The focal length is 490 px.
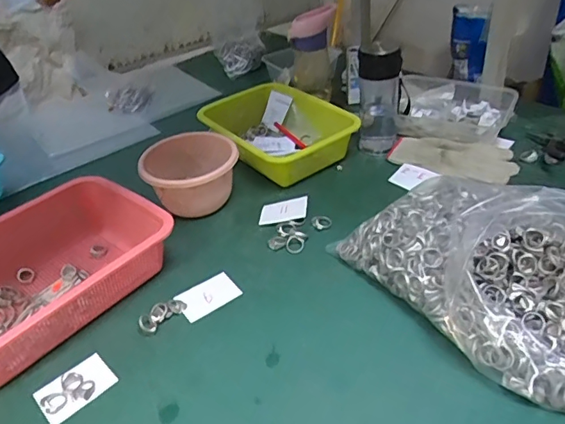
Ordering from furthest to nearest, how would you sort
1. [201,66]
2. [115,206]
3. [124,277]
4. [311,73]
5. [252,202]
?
[201,66] > [311,73] > [252,202] > [115,206] > [124,277]

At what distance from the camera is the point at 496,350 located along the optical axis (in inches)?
19.11

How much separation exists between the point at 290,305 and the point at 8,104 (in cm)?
94.8

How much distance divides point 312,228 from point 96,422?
376mm

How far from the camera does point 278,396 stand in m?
0.51

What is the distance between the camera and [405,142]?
2.903 ft

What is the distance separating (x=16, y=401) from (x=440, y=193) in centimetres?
55.7

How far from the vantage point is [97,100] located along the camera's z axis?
1184 mm

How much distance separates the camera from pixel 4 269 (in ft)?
2.26

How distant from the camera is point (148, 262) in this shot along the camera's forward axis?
25.71 inches

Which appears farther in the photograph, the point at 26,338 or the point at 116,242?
the point at 116,242

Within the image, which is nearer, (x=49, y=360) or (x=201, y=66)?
(x=49, y=360)

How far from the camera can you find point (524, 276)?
0.57 m

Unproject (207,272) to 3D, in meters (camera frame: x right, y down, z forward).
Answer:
(-0.104, 0.084, 0.677)

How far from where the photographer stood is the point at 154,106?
1175 millimetres

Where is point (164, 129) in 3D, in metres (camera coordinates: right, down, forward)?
(-0.260, -0.182, 1.083)

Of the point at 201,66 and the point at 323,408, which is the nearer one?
the point at 323,408

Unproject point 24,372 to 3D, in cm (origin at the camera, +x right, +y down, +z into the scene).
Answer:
(-29.9, 18.6, 56.8)

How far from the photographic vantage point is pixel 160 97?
3.966 feet

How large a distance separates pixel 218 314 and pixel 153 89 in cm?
79.2

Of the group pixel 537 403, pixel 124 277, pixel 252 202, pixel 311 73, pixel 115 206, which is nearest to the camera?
pixel 537 403

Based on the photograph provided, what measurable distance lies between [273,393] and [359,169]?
477 millimetres

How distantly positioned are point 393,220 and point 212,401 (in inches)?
11.79
